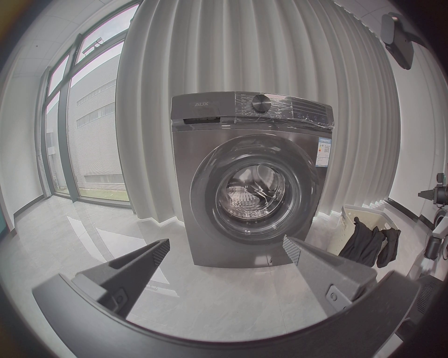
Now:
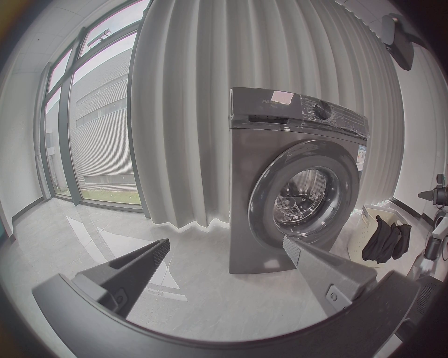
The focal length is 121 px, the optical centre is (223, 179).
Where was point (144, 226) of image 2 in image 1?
[130, 220]
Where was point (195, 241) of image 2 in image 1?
[172, 234]
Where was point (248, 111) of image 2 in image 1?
[183, 115]
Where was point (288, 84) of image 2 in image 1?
[258, 84]
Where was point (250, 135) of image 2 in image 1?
[188, 136]
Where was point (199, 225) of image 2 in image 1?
[178, 220]
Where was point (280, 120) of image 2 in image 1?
[216, 119]
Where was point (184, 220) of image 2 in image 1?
[165, 215]
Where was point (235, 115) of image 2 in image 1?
[173, 119]
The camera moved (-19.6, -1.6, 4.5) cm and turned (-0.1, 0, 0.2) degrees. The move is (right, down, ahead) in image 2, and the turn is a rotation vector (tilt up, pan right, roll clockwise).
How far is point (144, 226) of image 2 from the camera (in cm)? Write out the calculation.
Same point in image 1: (130, 220)
Lens distortion: too large to triangulate
Estimated depth ≈ 92.2 cm
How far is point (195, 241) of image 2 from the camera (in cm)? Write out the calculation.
Same point in image 1: (172, 234)
Lens distortion: too large to triangulate
Estimated depth ≈ 81.3 cm
